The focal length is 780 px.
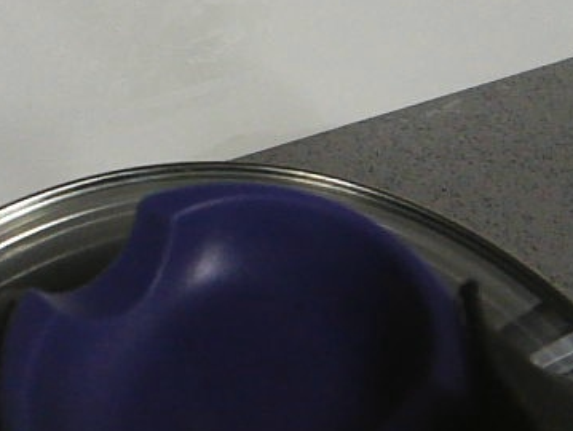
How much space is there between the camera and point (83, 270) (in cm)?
17.1

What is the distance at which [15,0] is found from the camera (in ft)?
1.038

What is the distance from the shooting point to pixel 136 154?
0.394 metres

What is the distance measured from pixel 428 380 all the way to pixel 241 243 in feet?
0.107

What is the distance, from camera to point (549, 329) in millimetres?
162

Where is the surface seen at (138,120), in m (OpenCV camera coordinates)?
(-0.073, -0.047, 0.383)

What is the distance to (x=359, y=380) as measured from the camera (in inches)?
4.33

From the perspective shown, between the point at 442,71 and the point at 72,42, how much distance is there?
228mm

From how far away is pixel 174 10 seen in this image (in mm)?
355

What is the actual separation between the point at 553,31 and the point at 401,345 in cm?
43.2

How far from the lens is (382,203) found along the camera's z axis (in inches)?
7.33

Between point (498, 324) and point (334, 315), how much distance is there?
5.8 cm

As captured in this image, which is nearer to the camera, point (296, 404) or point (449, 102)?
point (296, 404)

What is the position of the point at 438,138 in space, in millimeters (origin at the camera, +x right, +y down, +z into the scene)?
(87, -45, 455)

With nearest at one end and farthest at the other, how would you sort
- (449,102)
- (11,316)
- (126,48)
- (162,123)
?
(11,316) < (126,48) < (162,123) < (449,102)

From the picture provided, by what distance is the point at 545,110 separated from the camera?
18.83 inches

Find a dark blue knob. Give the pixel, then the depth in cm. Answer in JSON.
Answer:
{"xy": [237, 383], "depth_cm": 10.8}

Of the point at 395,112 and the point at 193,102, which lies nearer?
the point at 193,102
